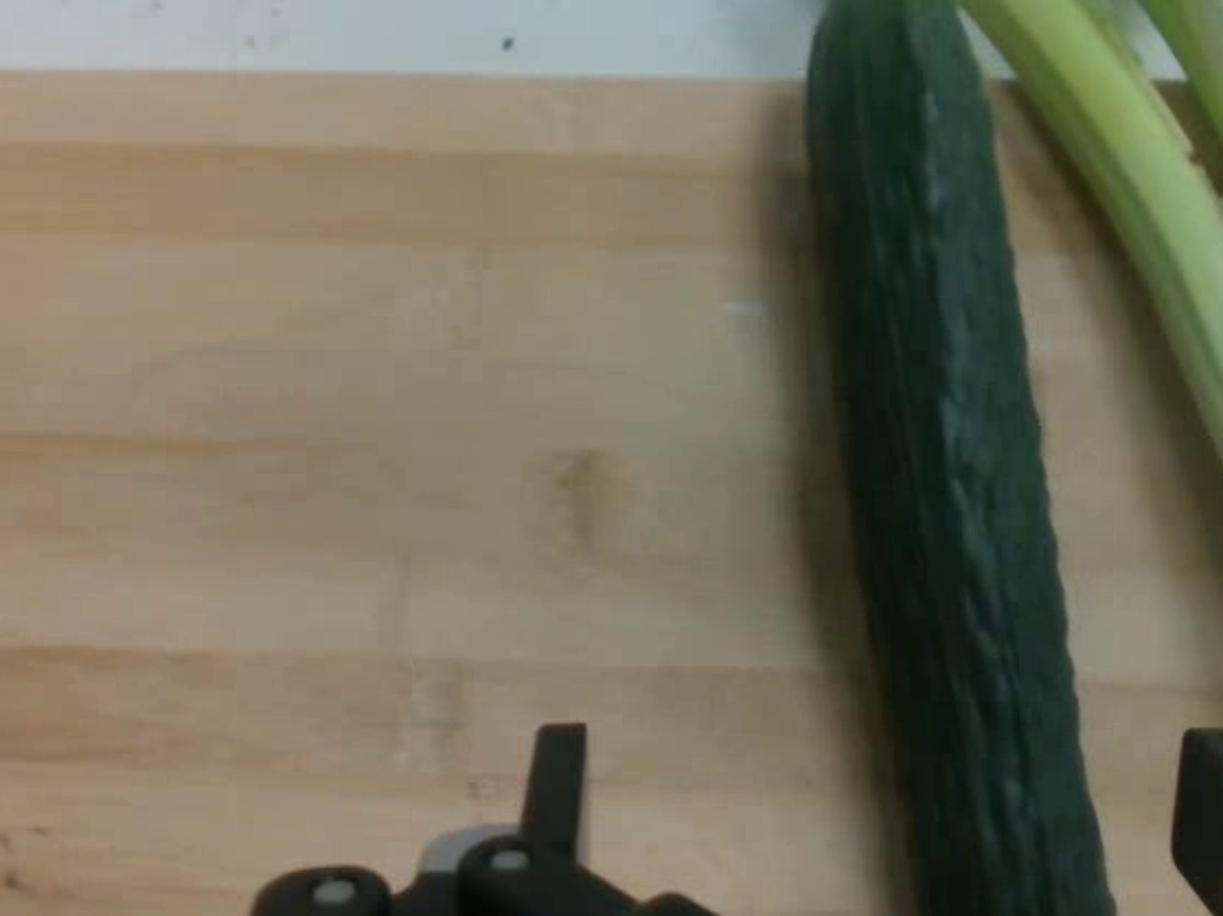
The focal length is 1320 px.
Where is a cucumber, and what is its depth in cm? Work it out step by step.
Position in the image: (943, 437)
Opposite edges: (852, 502), (1045, 472)
Span in pixels = sqrt((1045 - 852)^2 + (502 - 472)^2) = 195 px
Physical span: about 3.7 cm
Depth = focal length * physical span / span in pixels = 1320 * 3.7 / 195 = 25.0 cm
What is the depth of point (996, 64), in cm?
30.6
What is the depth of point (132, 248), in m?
0.305
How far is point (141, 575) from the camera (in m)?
0.285
